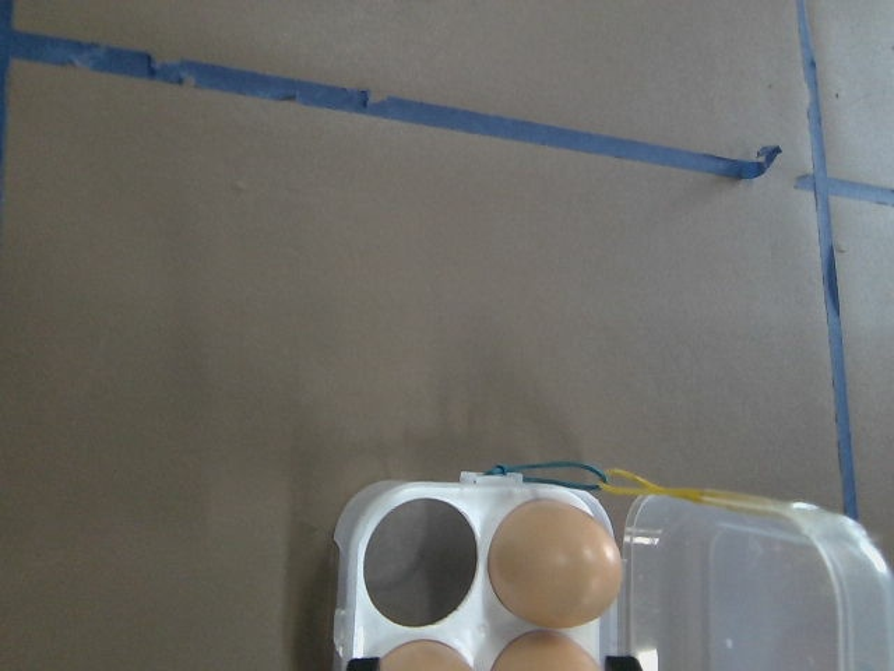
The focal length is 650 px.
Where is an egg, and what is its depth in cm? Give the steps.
Location: (553, 559)
Edge pixels: (495, 535), (616, 596)
Apparent span = √((616 − 495)² + (596 − 535)²) = 136 px
True span ≈ 4.5 cm
Depth = focal length × true span / apparent span = 650 × 4.5 / 136 = 21.5 cm
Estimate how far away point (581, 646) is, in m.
0.24
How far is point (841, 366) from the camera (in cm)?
35.8
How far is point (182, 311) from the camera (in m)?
0.23
